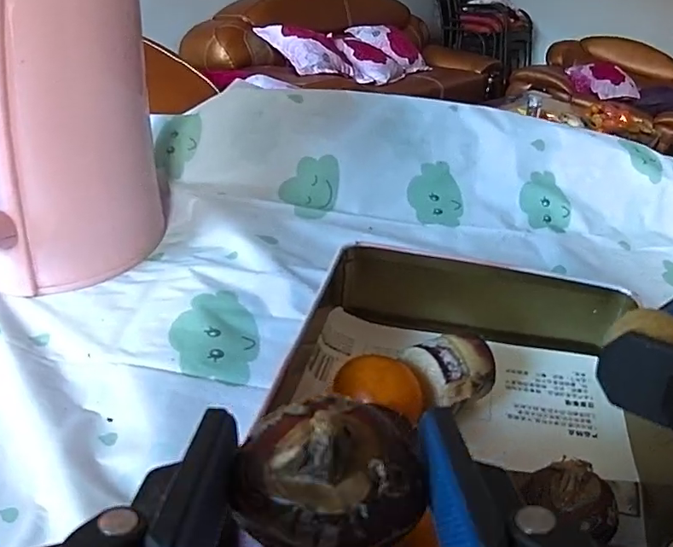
Q: How far away from the viewer does the dark purple mangosteen-like fruit at <330, 491> sit? Write numbers in words.
A: Ninety-five millimetres
Q: What depth does the camera see the tablecloth at <258, 235> at? Write numbers in words.
A: Three hundred twenty-six millimetres
Q: Give me the depth of the shallow metal tin at <471, 281>. Write numbers in words.
A: Two hundred forty-nine millimetres
Q: distance from camera to point <155, 392>? Write numbers in words.
A: Two hundred fourteen millimetres
Q: Compute the depth of the tall pink kettle at <44, 107> in camera coordinates. Write numbers in words.
A: Two hundred thirty-six millimetres
Q: How long would a straight line from the tall pink kettle at <44, 107> to point <145, 489> be? Write numbers in words.
A: Two hundred thirty-one millimetres
Q: What's the distance to point <410, 26> from the camera position? Write numbers in words.
A: Three thousand four hundred eighty-five millimetres
Q: Need the closer of point <145, 489> and point <216, 26> to the camera.
A: Point <145, 489>
